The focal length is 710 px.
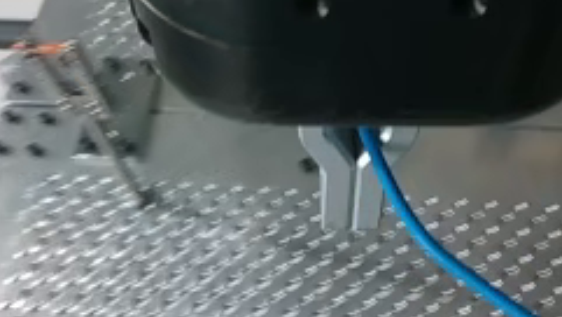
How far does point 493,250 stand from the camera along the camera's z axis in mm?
467

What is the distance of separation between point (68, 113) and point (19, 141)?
0.141 ft

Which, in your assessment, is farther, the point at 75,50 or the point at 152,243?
the point at 152,243

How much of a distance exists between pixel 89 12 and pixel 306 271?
319 mm

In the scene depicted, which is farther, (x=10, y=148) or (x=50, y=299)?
(x=10, y=148)

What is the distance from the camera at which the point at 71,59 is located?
385mm

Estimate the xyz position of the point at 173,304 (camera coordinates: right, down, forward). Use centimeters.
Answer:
(-7.1, 9.7, 47.0)

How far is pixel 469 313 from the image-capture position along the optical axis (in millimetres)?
445

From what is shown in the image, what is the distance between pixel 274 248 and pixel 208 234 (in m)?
0.048

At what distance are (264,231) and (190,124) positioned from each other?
114mm

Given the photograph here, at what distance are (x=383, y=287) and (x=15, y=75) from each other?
354 mm

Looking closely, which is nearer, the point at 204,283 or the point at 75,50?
the point at 75,50

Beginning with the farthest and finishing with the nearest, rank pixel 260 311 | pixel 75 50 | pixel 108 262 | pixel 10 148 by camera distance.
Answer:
pixel 10 148 → pixel 108 262 → pixel 260 311 → pixel 75 50

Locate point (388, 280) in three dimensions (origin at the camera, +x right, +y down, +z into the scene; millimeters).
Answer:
(70, 80, 462)

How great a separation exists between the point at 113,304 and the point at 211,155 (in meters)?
0.130

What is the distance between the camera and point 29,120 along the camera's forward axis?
22.49 inches

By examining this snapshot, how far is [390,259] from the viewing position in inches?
18.52

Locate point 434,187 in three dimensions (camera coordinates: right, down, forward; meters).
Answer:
(0.109, 0.021, 0.499)

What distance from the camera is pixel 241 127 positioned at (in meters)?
0.546

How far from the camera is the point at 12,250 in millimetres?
507

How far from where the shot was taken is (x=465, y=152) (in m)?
0.512

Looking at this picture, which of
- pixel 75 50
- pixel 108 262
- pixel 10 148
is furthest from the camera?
pixel 10 148

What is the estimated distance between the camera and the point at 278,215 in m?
0.499
